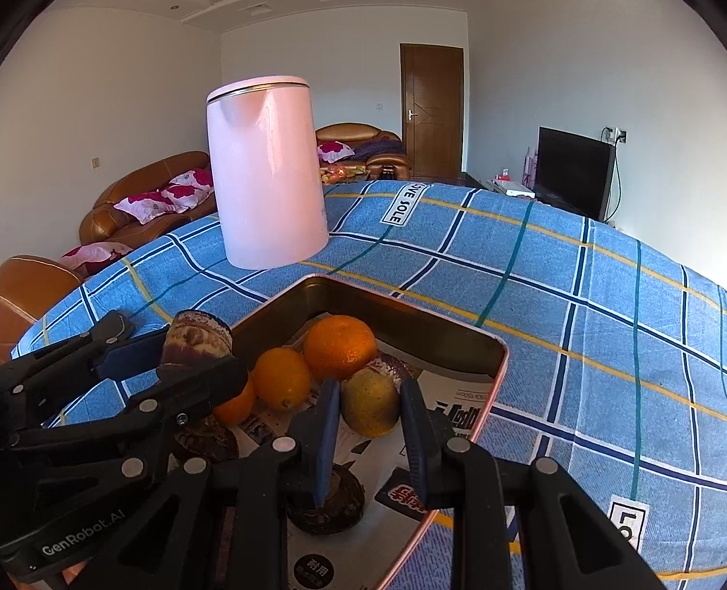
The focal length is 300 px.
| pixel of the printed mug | Printed mug not visible. |
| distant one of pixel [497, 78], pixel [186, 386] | Pixel [497, 78]. |
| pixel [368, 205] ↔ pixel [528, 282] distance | 0.24 m. |
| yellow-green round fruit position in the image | [371, 406] |
